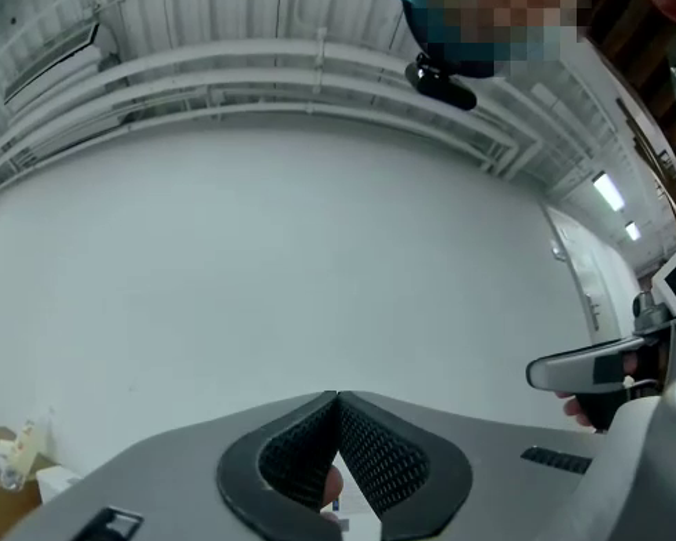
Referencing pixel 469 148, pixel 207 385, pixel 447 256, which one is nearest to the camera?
pixel 207 385

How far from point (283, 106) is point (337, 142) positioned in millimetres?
383

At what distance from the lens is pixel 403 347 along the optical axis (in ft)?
2.230

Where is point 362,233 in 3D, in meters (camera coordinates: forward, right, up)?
(0.880, 0.102, 0.155)

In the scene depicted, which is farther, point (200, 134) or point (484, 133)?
point (484, 133)

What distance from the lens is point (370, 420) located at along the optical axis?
7.6cm

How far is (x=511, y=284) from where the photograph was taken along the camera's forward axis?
949 mm

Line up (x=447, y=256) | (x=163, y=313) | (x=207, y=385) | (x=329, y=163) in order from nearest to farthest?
(x=207, y=385) → (x=163, y=313) → (x=447, y=256) → (x=329, y=163)

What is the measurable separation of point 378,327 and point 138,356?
0.824m

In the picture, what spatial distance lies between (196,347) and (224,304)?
16.5cm

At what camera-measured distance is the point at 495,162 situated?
1.408 m

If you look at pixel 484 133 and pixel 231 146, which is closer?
pixel 231 146

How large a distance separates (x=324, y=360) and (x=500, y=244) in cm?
118.5

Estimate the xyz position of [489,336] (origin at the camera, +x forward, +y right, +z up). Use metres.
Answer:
(0.775, 0.660, -0.273)

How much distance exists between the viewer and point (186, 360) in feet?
1.714

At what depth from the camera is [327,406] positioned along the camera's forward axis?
9.1 centimetres

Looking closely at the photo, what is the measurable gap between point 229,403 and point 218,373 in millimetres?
97

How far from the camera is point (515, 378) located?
70.1cm

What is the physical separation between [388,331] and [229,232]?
0.707m

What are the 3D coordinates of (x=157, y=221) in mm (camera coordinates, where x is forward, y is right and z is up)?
(726, -771, 228)

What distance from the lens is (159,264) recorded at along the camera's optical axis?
25.38 inches

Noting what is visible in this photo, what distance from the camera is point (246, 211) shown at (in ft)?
2.708

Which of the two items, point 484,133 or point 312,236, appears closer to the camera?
point 312,236
